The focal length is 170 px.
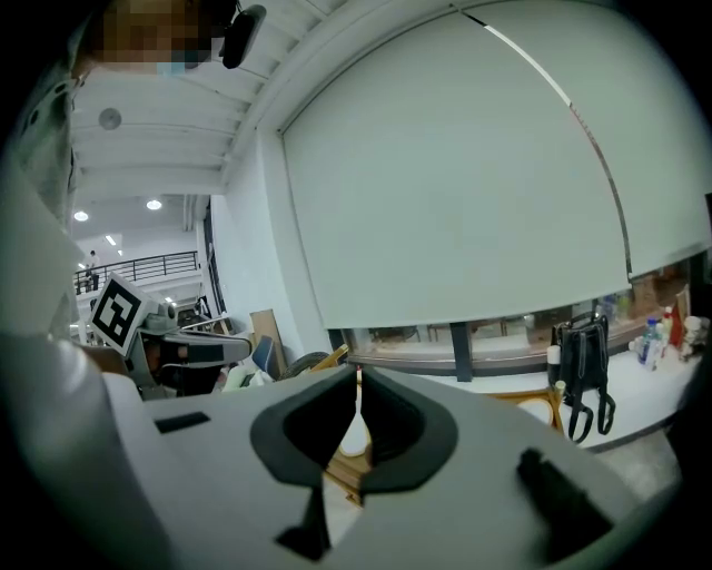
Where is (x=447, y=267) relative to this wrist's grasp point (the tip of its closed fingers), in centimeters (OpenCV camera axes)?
(38.8, -12.7, 57.3)

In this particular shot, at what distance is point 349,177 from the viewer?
0.88m

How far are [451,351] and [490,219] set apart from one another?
0.83 m

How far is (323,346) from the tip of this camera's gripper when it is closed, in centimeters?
121.0

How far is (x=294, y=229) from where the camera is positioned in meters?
1.19

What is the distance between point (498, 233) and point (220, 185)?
9.346 feet

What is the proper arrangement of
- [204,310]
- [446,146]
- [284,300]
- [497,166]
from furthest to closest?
1. [204,310]
2. [284,300]
3. [446,146]
4. [497,166]

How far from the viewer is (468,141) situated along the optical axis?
509mm

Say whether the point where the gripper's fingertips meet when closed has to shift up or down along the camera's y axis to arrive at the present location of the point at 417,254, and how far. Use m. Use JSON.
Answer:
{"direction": "up", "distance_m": 0.193}

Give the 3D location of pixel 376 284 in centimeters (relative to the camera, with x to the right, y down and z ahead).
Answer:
(9.0, -0.2, 90.1)

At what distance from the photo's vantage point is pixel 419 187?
2.227 feet

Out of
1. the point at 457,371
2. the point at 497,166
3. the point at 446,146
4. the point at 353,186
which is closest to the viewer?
the point at 497,166

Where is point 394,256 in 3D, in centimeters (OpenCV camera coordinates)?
(17.1, -13.9, 81.4)

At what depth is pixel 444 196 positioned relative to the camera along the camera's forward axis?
62.8 centimetres

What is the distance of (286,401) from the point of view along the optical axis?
6.1 centimetres

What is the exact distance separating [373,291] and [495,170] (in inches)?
31.72

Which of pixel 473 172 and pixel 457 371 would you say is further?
pixel 457 371

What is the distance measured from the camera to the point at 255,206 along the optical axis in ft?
3.89

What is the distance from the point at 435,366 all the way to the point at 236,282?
2205 mm

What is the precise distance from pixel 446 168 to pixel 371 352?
4.383 ft

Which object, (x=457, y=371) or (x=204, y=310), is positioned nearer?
(x=457, y=371)

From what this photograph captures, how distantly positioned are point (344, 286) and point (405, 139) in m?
0.87

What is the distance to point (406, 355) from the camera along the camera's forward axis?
3.700ft

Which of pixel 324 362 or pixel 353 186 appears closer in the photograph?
pixel 324 362

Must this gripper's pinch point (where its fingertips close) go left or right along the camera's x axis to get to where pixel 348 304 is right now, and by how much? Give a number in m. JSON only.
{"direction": "left", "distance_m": 0.062}

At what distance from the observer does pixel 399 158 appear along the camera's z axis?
27.46 inches

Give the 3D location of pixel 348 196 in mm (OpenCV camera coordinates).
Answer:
(-64, -509, 903)
